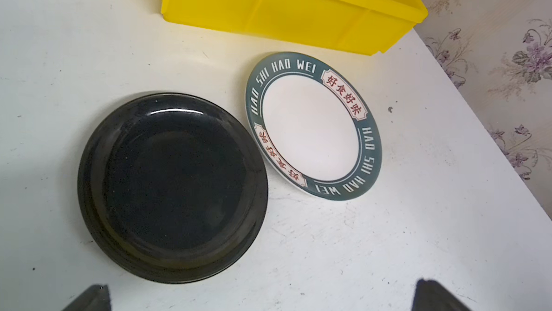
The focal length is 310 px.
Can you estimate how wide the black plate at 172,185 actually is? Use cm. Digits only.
14.9
